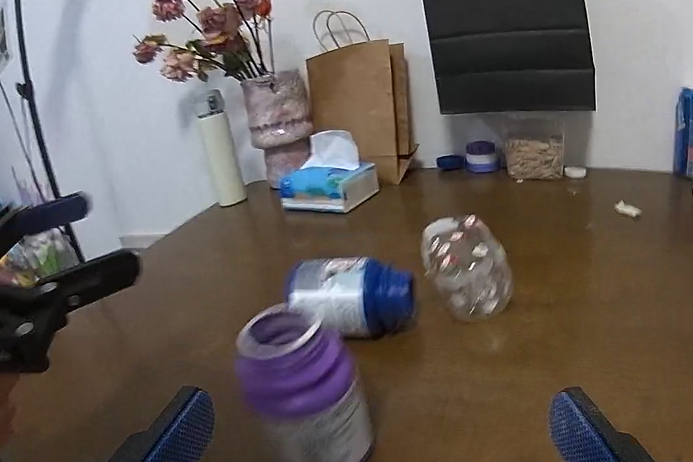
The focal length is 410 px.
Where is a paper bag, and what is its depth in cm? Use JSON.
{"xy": [357, 82], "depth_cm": 67.7}
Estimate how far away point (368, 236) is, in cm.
52.9
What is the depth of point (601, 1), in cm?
50.7
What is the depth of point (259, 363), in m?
0.187
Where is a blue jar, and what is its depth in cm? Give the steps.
Pixel: (360, 296)
Edge pixels: (286, 297), (413, 297)
Apparent size = 413 - 286 = 127 px
Physical size: about 10.1 cm
Distance from the camera = focal length * physical size / apparent size = 410 * 10.1 / 127 = 32.6 cm
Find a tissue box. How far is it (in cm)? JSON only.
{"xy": [316, 189], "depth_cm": 61.5}
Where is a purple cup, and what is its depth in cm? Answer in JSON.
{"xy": [295, 368], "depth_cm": 18.8}
